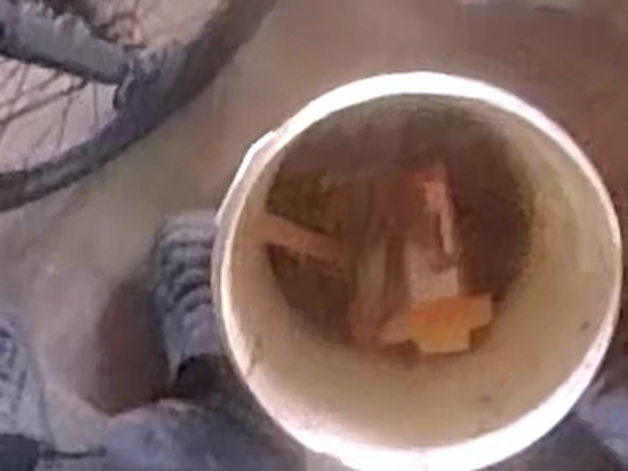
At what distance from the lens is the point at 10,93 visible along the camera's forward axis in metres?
1.051

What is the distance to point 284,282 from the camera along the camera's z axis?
121.1 cm

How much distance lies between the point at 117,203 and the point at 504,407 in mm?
491

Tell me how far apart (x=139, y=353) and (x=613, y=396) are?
475 millimetres

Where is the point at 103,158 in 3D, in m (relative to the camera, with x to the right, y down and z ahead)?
(-0.205, -0.075, 1.215)

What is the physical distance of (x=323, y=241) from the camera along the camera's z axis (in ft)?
3.948

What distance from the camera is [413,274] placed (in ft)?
3.872

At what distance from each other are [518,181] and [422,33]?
21.5 centimetres

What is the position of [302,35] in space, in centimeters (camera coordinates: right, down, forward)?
(-1.1, -21.0, 130.5)

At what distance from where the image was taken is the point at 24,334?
4.107 feet

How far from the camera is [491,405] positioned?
1.026 metres

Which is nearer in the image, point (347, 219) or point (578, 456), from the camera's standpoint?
point (578, 456)

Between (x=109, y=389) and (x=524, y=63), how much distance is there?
0.533m

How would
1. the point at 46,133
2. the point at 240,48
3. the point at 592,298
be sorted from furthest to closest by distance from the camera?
the point at 240,48
the point at 46,133
the point at 592,298

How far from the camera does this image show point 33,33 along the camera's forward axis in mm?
841

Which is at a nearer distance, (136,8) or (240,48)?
(136,8)

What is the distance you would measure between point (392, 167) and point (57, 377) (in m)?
0.407

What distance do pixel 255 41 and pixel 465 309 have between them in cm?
36.7

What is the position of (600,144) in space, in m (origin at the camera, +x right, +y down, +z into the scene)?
(0.284, -0.090, 1.228)

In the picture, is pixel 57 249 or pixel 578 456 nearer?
pixel 578 456

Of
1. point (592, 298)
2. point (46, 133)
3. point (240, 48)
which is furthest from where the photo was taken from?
point (240, 48)

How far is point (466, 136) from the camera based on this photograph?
118.0 centimetres

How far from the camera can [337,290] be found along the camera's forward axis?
1.199 m
